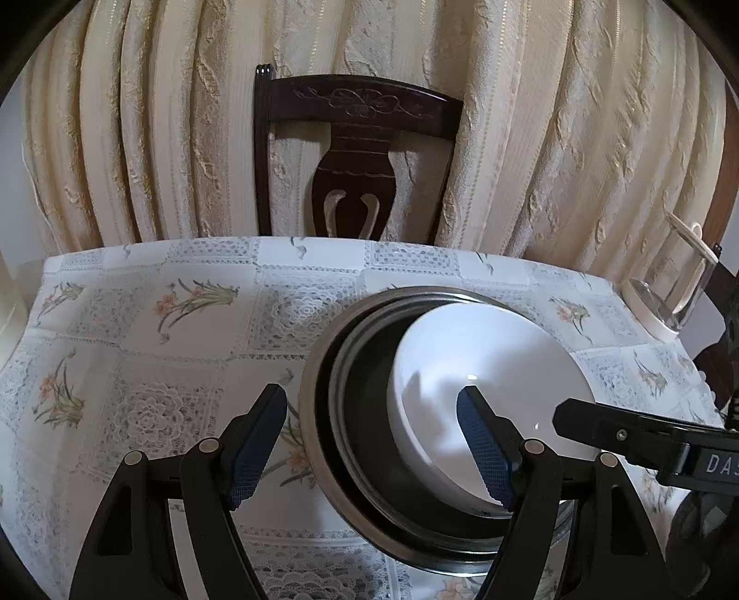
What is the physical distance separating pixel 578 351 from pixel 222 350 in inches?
12.53

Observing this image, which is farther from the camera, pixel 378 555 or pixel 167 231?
pixel 167 231

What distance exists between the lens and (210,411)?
144 mm

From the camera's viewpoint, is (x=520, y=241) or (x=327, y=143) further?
(x=520, y=241)

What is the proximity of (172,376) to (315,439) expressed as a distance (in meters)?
0.125

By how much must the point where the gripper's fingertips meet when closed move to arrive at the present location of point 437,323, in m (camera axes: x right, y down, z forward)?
(0.034, -0.029, 0.012)

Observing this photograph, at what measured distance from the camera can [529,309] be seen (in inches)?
10.50

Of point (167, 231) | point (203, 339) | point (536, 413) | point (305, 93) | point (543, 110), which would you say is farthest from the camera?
point (167, 231)

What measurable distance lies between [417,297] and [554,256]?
2.303 ft

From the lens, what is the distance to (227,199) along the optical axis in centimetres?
50.3

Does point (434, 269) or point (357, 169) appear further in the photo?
point (357, 169)

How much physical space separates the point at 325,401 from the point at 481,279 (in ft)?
0.763

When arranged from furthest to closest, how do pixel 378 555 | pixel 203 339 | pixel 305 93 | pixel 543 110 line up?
pixel 305 93 → pixel 543 110 → pixel 203 339 → pixel 378 555

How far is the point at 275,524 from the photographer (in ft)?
0.346

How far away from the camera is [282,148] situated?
18.69 inches

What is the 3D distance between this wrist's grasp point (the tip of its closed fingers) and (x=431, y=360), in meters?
0.038

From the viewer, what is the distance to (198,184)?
0.477 m

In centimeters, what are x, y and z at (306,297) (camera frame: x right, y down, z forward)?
(-5.2, -1.2, 22.9)

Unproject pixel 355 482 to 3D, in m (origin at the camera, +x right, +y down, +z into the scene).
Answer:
(-0.005, 0.061, 0.089)

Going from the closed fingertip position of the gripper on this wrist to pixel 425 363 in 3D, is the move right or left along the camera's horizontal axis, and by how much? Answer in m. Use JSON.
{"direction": "right", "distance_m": 0.029}

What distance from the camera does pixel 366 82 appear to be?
372 millimetres

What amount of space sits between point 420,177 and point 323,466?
0.570 m

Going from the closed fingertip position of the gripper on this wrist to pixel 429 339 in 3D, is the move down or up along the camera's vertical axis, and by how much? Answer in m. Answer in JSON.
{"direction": "up", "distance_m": 0.021}

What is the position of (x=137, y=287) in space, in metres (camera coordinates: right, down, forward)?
(-0.221, -0.023, 0.203)

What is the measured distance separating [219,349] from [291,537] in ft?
0.434

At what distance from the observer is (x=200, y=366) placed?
0.165 metres

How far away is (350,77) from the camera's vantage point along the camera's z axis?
0.368m
